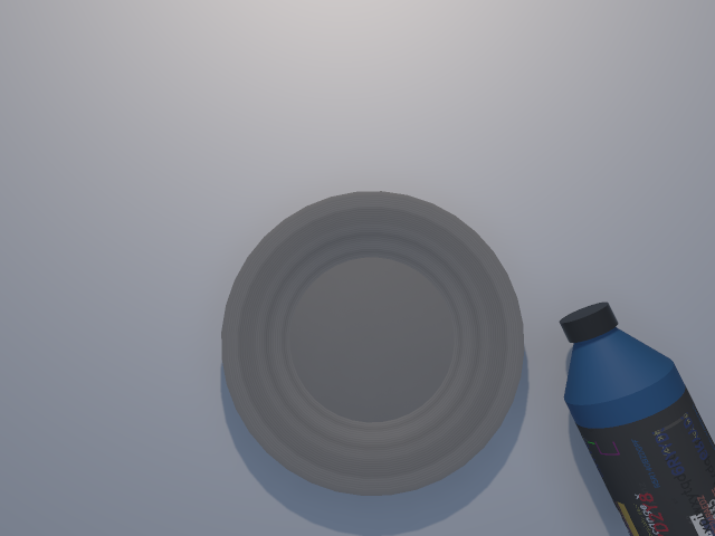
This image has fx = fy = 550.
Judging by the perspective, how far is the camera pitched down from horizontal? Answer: 86°
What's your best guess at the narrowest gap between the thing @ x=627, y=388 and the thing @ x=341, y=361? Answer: 0.8 inches
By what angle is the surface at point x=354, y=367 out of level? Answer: 0°
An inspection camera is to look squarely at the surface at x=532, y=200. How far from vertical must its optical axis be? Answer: 0°
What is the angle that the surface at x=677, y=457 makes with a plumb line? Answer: 89°
